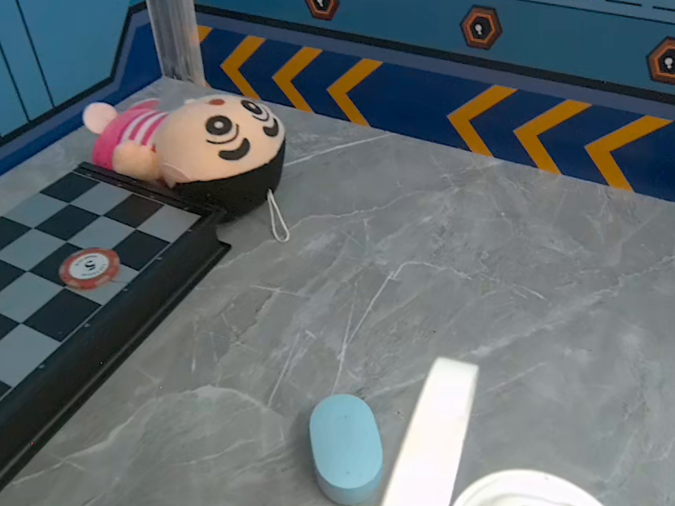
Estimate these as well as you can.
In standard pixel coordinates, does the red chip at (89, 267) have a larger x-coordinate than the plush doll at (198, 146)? No
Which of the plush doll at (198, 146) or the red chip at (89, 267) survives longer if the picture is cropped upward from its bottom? The plush doll
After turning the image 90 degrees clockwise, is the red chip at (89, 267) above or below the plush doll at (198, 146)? Above
